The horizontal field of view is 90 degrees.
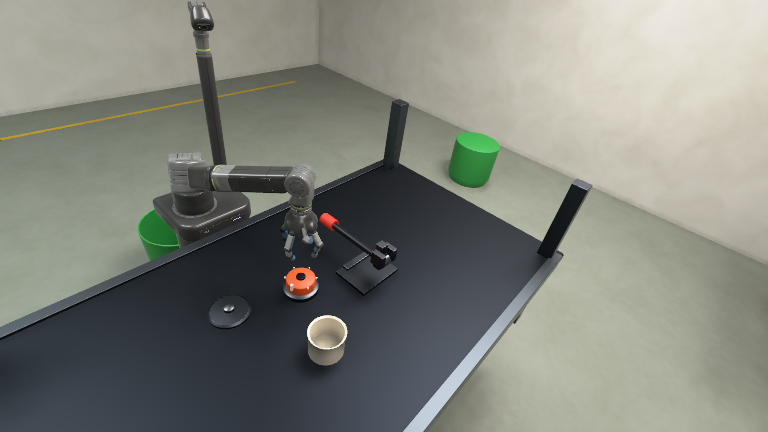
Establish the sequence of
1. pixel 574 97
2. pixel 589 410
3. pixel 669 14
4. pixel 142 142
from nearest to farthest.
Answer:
pixel 589 410, pixel 669 14, pixel 142 142, pixel 574 97

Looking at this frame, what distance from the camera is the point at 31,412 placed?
0.90 meters

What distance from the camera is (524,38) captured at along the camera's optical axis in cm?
375.4

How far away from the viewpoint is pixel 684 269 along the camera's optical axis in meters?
3.00

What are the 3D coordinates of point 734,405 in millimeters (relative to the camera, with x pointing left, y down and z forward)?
(-1921, 1039, 2095)

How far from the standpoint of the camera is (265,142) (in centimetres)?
371.5

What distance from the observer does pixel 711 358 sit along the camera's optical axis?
233.2 cm

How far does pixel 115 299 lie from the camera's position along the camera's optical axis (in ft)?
3.82

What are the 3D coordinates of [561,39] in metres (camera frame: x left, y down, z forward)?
(-1.646, -1.637, 3.545)

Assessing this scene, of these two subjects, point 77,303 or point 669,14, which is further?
point 669,14

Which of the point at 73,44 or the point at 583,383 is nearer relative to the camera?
the point at 583,383

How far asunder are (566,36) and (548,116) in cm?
74.1

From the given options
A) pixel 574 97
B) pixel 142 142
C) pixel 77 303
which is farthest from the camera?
pixel 574 97

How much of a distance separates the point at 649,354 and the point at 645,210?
1835 millimetres

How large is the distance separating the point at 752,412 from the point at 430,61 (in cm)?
407.8

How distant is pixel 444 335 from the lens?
1.22 meters

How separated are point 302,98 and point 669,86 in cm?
371.6

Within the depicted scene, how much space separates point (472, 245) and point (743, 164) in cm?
292.6

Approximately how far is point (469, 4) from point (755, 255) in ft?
11.36

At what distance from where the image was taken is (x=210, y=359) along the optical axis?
1055 millimetres

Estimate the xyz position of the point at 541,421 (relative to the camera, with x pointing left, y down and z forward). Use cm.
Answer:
(-77.6, 101.2, 188.2)

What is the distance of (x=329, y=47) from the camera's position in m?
5.56

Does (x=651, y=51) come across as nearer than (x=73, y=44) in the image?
Yes
